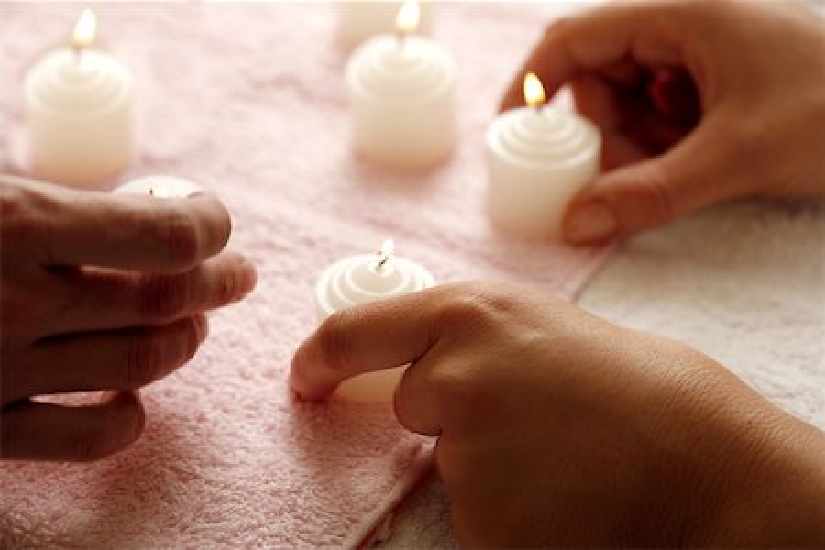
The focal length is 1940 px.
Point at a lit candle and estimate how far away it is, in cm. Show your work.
Position in the image: (79, 112)
Edge pixels: (79, 186), (87, 10)
Apparent size = √((87 − 79)² + (186 − 10)²) = 176 px
Actual size ≈ 6.0 cm
Depth = focal length × actual size ÷ apparent size = 1940 × 6.0 ÷ 176 = 66.1 cm
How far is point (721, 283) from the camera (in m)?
0.642
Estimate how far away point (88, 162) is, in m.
0.665
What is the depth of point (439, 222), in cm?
66.2
